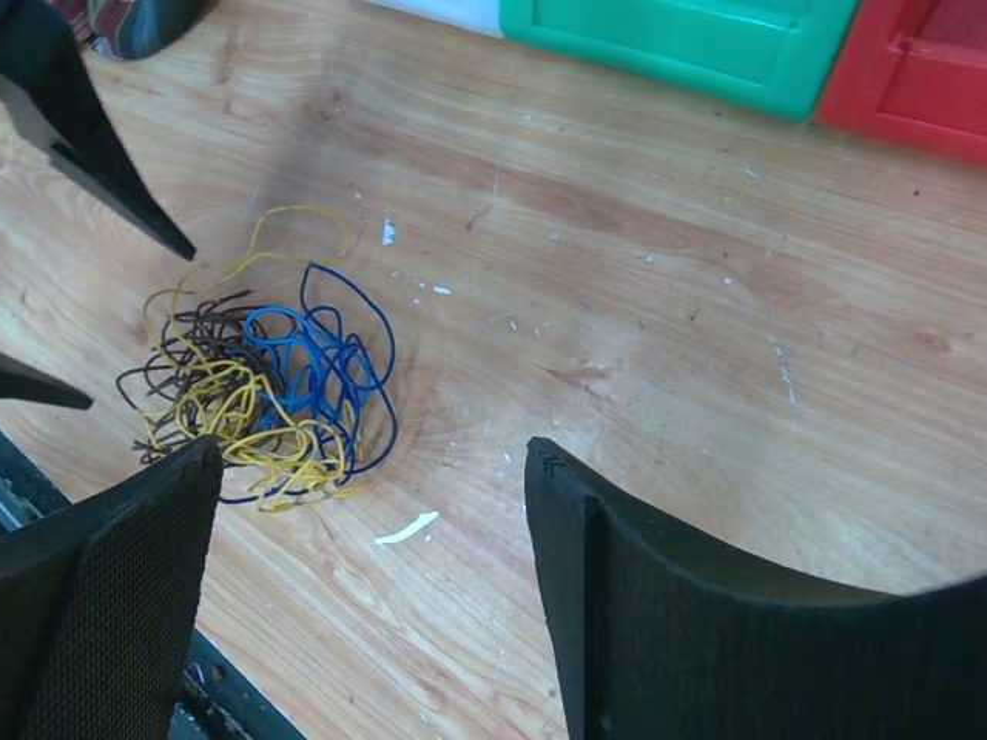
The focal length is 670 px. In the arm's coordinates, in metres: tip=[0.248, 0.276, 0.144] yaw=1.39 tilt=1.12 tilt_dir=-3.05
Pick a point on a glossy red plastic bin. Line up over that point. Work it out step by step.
Glossy red plastic bin: at (944, 80)
Going straight down, the gripper lands at: (550, 468)
Gap right in the picture ≈ 0.128 m
Gap up in the picture ≈ 0.102 m
Picture right, in the arm's axes = (cos(yaw), sin(yaw)) = (cos(1.39), sin(1.39)) = (0.180, 0.984)
Picture up, in the arm's axes = (-sin(yaw), cos(yaw)) = (-0.984, 0.180)
Move = gap right × picture right + gap up × picture up = 0.128 × (0.180, 0.984) + 0.102 × (-0.984, 0.180) = (-0.077, 0.144) m
Target = tip + move = (0.248, 0.276) + (-0.077, 0.144) = (0.171, 0.420) m
Length of the move = √((-0.077)² + 0.144²) = 0.163 m
Lined up already (within 0.02 m)? 0.163 ≥ 0.02, so no
